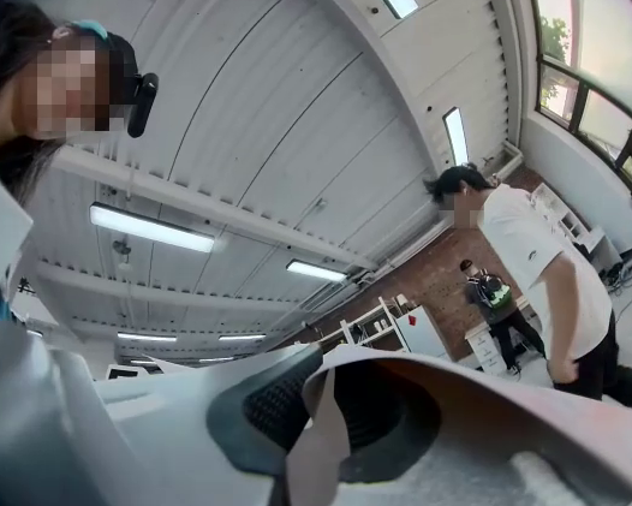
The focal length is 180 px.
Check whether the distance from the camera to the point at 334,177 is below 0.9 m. No
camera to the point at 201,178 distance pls Approx. 1.44 m
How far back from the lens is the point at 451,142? Approx. 1.47 m
